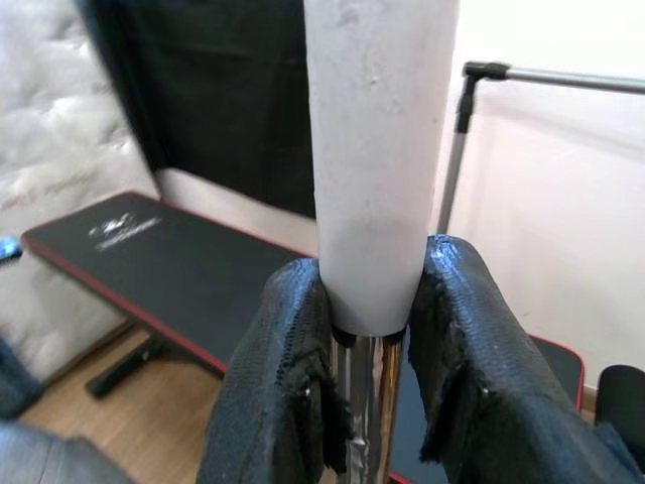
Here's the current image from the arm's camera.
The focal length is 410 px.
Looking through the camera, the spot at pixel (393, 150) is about 64 mm away.
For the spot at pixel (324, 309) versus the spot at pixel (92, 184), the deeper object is the spot at pixel (92, 184).
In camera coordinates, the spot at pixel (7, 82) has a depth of 905 mm.
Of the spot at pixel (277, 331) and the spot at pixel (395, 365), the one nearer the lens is the spot at pixel (277, 331).
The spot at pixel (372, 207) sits 68 mm from the camera.
